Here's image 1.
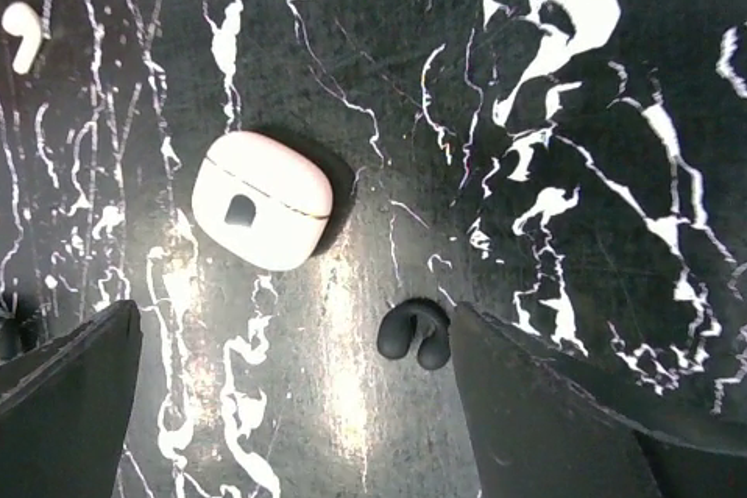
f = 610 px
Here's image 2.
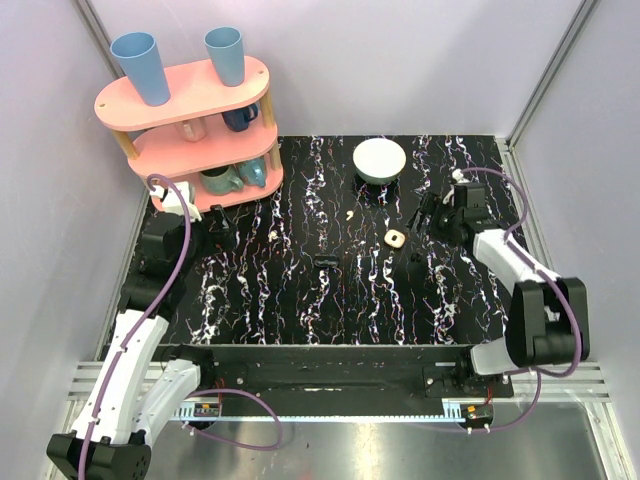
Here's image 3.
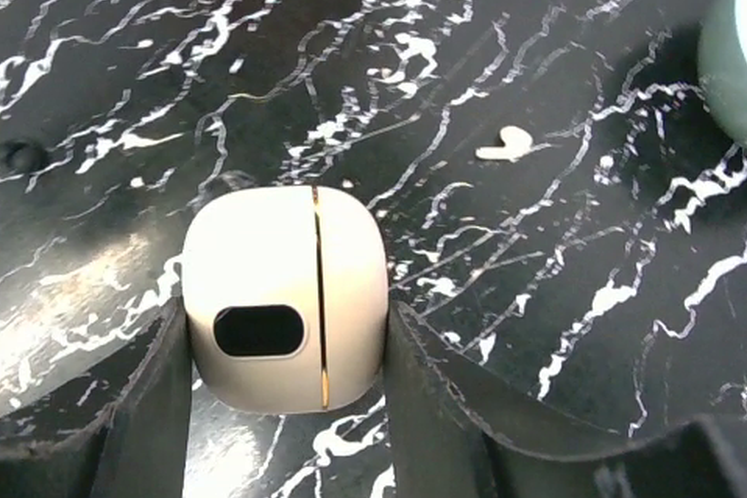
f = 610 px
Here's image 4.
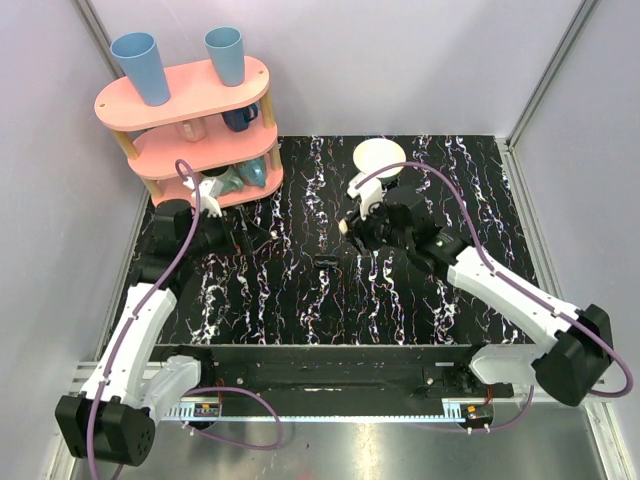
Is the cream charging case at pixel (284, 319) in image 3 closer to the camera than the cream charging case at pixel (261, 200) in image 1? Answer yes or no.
yes
